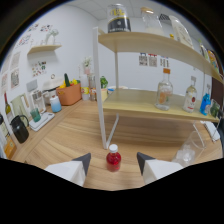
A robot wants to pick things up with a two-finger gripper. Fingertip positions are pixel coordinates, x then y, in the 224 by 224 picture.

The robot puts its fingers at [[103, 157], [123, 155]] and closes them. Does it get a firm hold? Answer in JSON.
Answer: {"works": true}

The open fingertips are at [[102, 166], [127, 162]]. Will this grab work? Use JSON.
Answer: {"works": false, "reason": "misses"}

